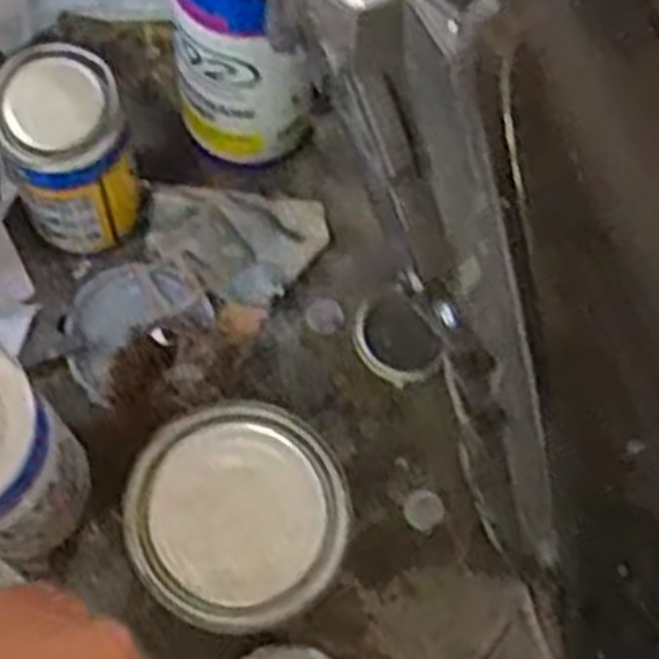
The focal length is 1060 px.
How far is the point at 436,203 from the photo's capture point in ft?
1.64

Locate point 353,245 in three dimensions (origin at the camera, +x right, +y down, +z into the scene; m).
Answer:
(0.014, -0.053, 0.674)

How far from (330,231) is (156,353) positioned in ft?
0.47

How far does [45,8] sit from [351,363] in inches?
12.56

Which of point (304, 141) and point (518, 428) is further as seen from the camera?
point (304, 141)

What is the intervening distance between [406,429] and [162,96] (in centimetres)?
27.7

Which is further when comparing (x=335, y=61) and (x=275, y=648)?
(x=275, y=648)

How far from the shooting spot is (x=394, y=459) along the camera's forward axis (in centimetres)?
63.6

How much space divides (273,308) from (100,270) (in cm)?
11.1

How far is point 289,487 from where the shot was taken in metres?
0.49

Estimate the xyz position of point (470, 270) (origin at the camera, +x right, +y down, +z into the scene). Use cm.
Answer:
(6.6, -2.8, 51.3)

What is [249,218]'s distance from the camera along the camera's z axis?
25.98 inches

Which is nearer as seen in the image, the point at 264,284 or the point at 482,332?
the point at 482,332

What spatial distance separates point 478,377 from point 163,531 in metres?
0.17

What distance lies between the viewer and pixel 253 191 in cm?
68.7

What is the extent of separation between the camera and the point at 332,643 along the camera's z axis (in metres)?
0.60

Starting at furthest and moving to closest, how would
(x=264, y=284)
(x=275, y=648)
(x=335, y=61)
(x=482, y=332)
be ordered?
(x=264, y=284), (x=275, y=648), (x=482, y=332), (x=335, y=61)

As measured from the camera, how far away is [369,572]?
0.62 meters

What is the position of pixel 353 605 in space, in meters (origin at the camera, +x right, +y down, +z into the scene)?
(0.013, 0.157, 0.608)

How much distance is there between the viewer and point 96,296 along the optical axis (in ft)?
2.11

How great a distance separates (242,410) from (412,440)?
16.6cm

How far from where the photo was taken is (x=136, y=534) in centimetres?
48.6

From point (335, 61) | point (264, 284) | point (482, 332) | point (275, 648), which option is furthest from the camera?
point (264, 284)
